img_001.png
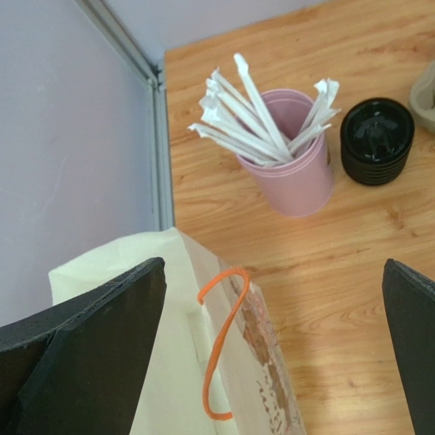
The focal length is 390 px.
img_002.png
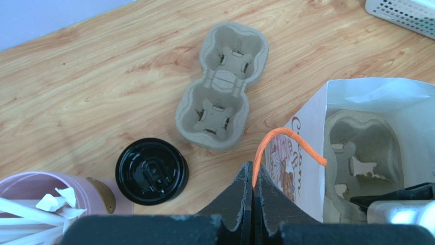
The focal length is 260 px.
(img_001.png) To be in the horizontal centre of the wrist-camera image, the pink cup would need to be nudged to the left.
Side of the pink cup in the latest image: left.
